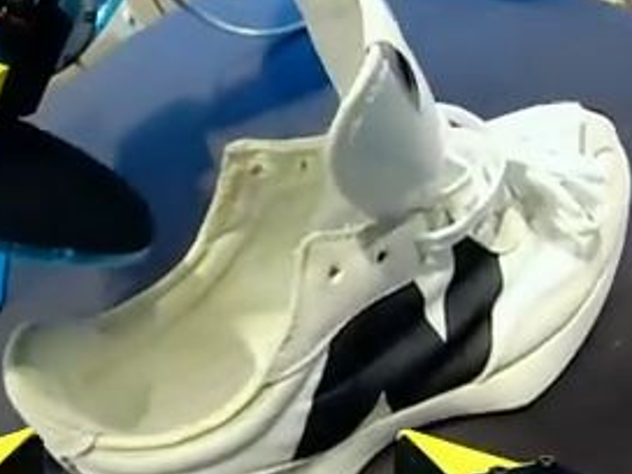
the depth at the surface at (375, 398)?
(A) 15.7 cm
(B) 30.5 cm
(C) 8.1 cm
(A)
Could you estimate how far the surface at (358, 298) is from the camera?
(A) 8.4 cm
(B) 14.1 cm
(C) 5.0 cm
(B)
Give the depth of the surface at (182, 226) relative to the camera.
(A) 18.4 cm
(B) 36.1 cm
(B)
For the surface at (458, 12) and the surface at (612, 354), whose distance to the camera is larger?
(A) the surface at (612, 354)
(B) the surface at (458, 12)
(B)
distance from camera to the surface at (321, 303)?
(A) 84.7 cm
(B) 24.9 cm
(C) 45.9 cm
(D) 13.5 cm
(D)
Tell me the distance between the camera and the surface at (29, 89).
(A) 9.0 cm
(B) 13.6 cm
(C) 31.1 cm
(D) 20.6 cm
(D)
